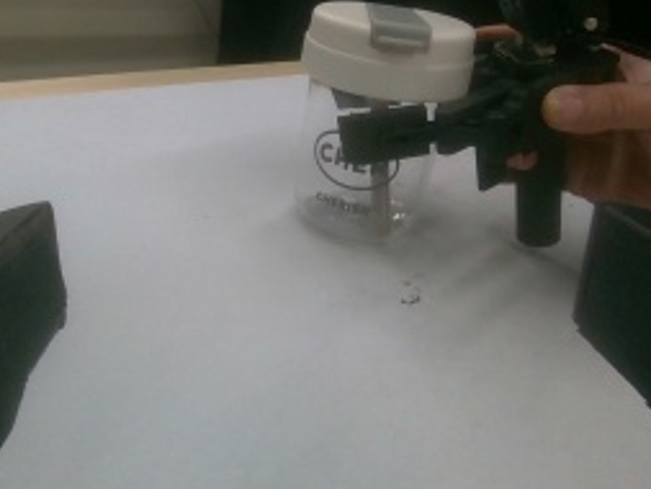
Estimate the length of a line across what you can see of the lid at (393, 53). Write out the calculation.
Actual size ≈ 7.6 cm
Edges: (305, 43), (472, 62)
Size in pixels = √((472 − 305)² + (62 − 43)²) = 168 px
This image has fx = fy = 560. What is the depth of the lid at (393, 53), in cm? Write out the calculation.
Depth = focal length × actual size / size in pixels = 560 × 7.6 / 168 = 25.3 cm
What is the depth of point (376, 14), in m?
0.262
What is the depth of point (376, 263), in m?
0.290
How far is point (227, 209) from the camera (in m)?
0.316
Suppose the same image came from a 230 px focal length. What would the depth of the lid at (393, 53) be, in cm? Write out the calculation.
Depth = focal length × actual size / size in pixels = 230 × 7.6 / 168 = 10.4 cm
